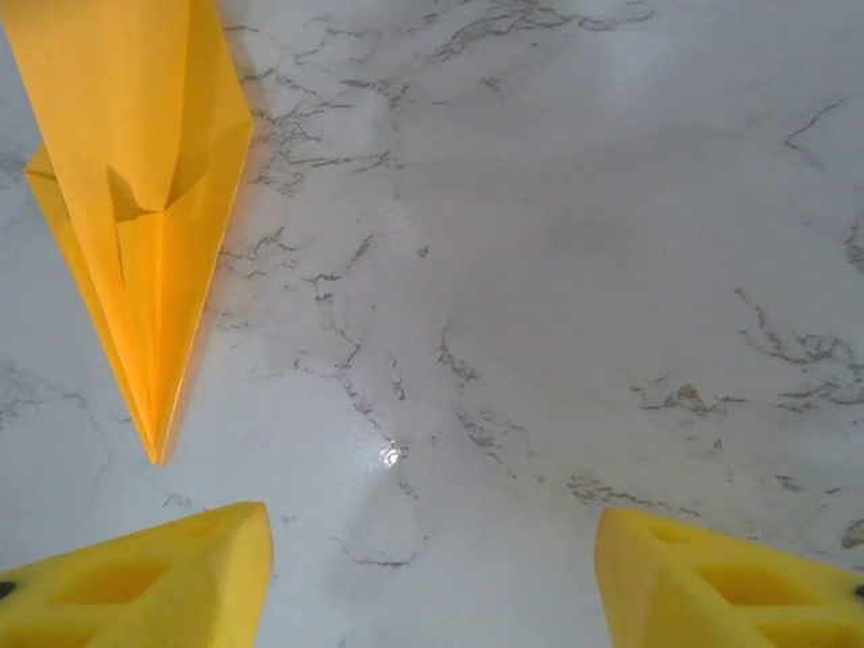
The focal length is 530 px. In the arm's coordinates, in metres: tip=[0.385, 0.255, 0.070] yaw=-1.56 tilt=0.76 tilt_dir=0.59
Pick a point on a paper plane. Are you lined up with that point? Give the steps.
Paper plane: pixel (137, 177)
Where the gripper would land if lowered vertically: (530, 498)
Offset right in the image ~ -0.148 m
Offset up in the image ~ 0.115 m
Image right, in the arm's axes = (cos(yaw), sin(yaw)) = (cos(-1.56), sin(-1.56)) = (0.011, -1.000)
Image up, in the arm's axes = (-sin(yaw), cos(yaw)) = (1.000, 0.011)
Move = offset right * image right + offset up * image up = -0.148 * (0.011, -1.000) + 0.115 * (1.000, 0.011) = (0.113, 0.149) m
New position = tip + move = (0.385, 0.255) + (0.113, 0.149) = (0.498, 0.404) m
Length of the move = sqrt(0.113**2 + 0.149**2) = 0.187 m
Lined up (within 0.02 m)? 0.187 >= 0.02, so no
